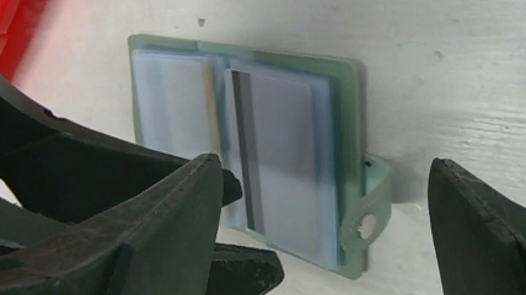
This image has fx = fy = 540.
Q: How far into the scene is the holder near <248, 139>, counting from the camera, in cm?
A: Around 26.8 centimetres.
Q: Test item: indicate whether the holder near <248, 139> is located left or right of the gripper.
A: Left.
